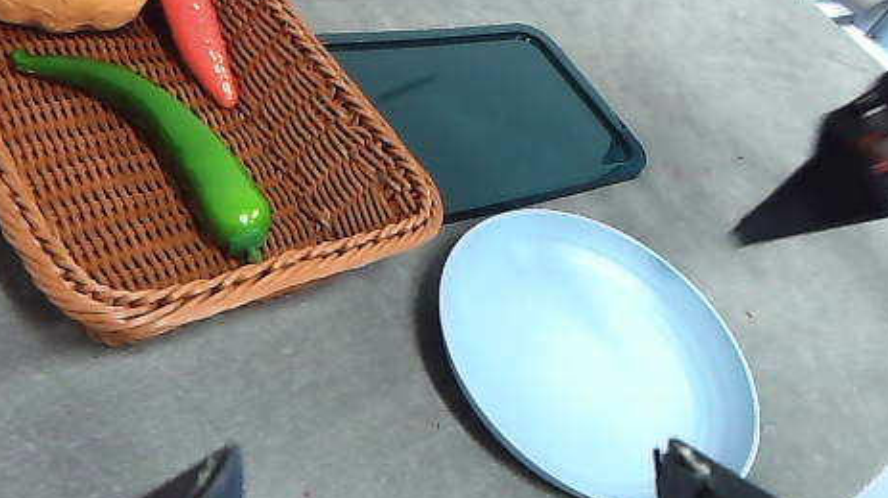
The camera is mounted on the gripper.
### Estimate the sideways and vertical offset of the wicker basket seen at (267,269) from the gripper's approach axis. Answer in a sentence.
You'd move 7.7 centimetres to the left and 4.4 centimetres down.

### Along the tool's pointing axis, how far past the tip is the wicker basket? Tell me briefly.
Approx. 22.6 centimetres.

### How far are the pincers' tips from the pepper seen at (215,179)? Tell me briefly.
My estimate: 31.1 centimetres.

